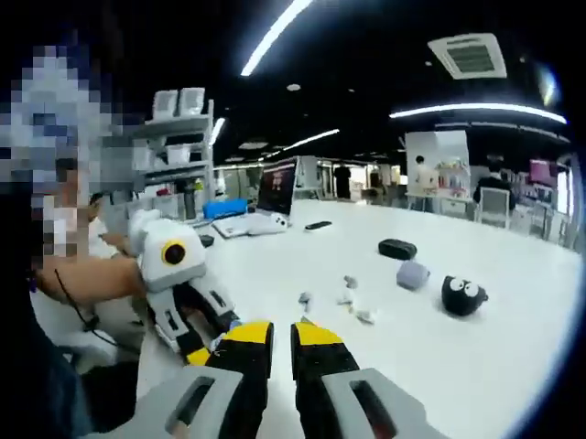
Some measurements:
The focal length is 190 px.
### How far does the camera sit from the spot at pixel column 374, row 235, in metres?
0.525 metres.

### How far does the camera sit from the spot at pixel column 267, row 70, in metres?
2.014 metres.

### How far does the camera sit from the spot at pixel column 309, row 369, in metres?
0.063 metres.

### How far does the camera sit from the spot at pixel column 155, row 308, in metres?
0.152 metres.

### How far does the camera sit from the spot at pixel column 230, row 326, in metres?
0.166 metres.

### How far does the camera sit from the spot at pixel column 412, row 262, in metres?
0.256 metres.

